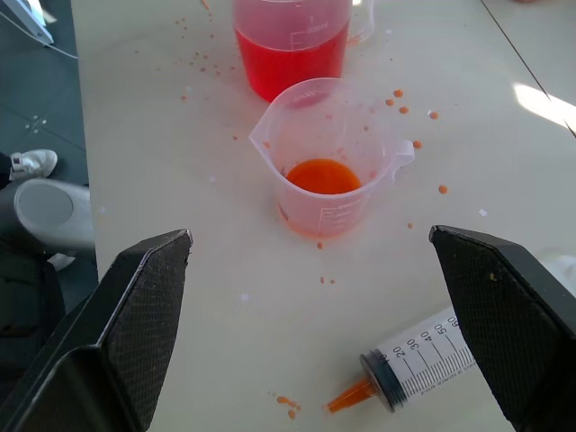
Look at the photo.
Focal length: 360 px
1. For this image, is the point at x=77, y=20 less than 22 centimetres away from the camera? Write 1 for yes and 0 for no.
0
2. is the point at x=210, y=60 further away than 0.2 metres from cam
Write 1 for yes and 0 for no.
1
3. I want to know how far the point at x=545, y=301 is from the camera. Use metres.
0.062 metres.
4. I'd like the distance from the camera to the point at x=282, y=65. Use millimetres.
261 millimetres.
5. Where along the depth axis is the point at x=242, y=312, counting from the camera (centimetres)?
25.1 centimetres.
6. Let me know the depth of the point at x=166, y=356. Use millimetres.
78 millimetres.
